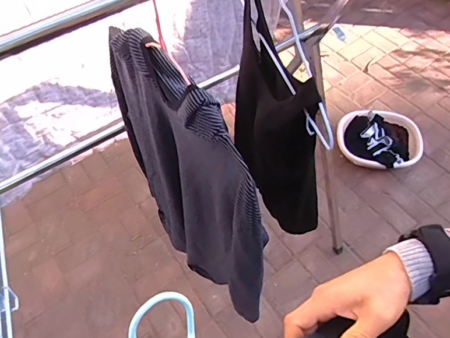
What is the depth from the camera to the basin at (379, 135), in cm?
170.9
